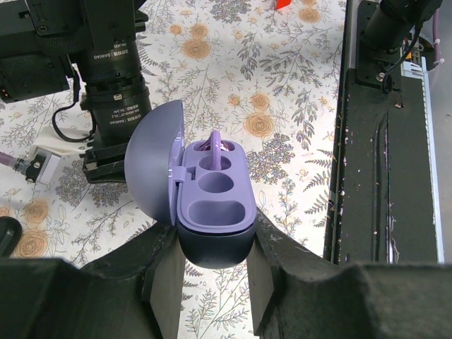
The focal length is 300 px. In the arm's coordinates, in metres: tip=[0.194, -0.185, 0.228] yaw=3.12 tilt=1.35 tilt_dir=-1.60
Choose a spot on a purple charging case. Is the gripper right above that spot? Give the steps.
Purple charging case: pixel (195, 197)
Spot straight below the gripper: (215, 210)
Error right in the image ≈ -0.008 m
Error up in the image ≈ -0.009 m (measured in the arm's xy plane; from this camera angle, the point appears above the landing spot)
Image right, in the arm's axes = (cos(yaw), sin(yaw)) = (cos(3.12), sin(3.12)) = (-1.000, 0.022)
Image up, in the arm's axes = (-sin(yaw), cos(yaw)) = (-0.022, -1.000)
Move = error right × image right + error up × image up = -0.008 × (-1.000, 0.022) + (-0.009) × (-0.022, -1.000) = (0.008, 0.009) m
Target = tip + move = (0.194, -0.185) + (0.008, 0.009) = (0.202, -0.176) m
Length of the move = √(0.008² + 0.009²) = 0.012 m
Lined up (within 0.02 m)? 0.012 < 0.02, so yes
